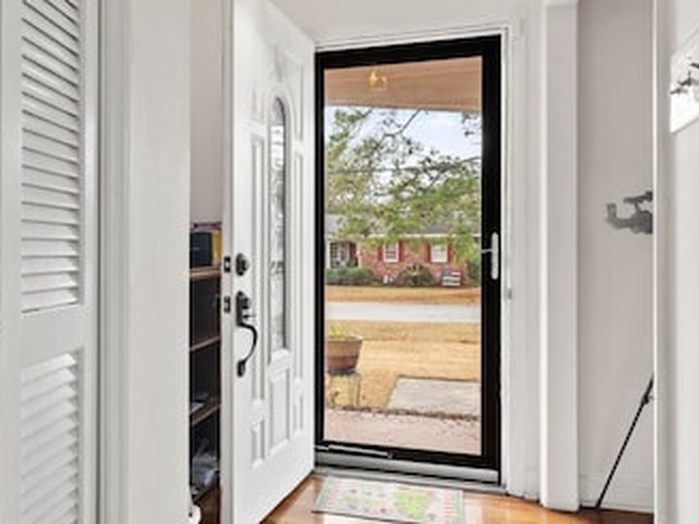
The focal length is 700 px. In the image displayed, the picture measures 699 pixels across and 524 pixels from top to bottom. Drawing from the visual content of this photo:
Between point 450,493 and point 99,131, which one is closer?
point 99,131

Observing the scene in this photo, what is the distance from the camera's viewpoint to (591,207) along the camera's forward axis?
130 inches

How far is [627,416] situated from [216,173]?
7.10ft

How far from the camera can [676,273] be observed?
129cm

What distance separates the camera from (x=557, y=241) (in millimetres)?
3209

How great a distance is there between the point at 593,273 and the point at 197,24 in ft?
7.28

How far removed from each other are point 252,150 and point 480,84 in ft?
4.50

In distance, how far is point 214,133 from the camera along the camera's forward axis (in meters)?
3.40

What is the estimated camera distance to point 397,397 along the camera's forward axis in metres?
3.70

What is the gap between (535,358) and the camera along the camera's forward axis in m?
3.40

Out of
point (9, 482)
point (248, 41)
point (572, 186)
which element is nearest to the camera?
point (9, 482)

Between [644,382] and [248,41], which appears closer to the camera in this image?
[248,41]

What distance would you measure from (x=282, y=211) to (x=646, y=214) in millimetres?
1576

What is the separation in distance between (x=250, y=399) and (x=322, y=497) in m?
0.76

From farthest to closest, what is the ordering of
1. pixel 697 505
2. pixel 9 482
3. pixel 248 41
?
pixel 248 41 > pixel 697 505 > pixel 9 482

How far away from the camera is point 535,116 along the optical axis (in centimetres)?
336

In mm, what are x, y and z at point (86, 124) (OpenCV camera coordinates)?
(-478, -250, 1213)

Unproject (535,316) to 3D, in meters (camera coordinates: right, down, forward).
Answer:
(0.83, 0.25, 3.39)

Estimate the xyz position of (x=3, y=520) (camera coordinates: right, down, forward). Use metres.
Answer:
(-0.49, 0.37, 0.94)

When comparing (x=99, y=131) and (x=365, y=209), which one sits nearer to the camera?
(x=99, y=131)

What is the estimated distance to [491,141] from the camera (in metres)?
3.52

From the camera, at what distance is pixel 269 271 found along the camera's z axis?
295 cm

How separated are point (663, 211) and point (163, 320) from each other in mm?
998
